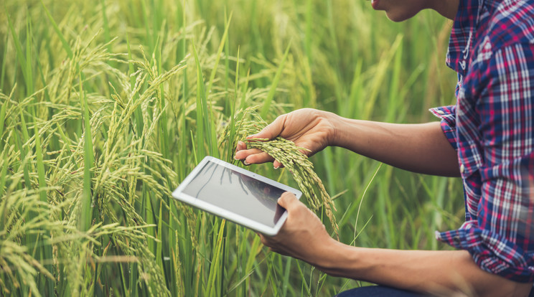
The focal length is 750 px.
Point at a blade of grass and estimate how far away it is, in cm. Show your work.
Location: (87, 162)
Endpoints: (81, 73), (87, 229)
Apparent span = sqrt((87 - 81)^2 + (229 - 73)^2) = 156 px
True span: about 25.5 cm
Depth = focal length * true span / apparent span = 750 * 25.5 / 156 = 122.6 cm
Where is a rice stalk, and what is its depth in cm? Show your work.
Location: (285, 158)
Endpoints: (236, 113), (336, 224)
Apparent span = sqrt((336 - 236)^2 + (224 - 113)^2) = 149 px
True span: about 26.4 cm
Depth = focal length * true span / apparent span = 750 * 26.4 / 149 = 132.9 cm
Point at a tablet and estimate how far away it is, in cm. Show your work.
Location: (235, 195)
Endpoints: (184, 179), (286, 212)
Apparent span = sqrt((286 - 184)^2 + (212 - 179)^2) = 107 px
True span: about 18.5 cm
Depth = focal length * true span / apparent span = 750 * 18.5 / 107 = 129.7 cm
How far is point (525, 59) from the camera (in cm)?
116.1
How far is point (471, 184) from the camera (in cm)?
129.3
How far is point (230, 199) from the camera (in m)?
1.291
